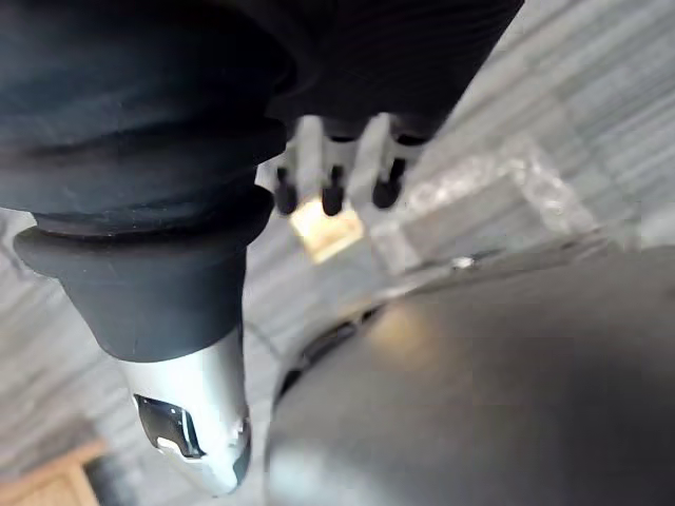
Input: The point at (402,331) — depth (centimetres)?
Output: 11.9 centimetres.
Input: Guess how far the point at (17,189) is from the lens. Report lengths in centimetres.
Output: 3.6 centimetres.
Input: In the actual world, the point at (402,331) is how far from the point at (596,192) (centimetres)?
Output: 56.6 centimetres.
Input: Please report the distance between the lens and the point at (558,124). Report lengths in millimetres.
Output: 504 millimetres.
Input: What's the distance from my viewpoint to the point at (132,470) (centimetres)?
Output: 82.3 centimetres.
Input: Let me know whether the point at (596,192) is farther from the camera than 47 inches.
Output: Nope.
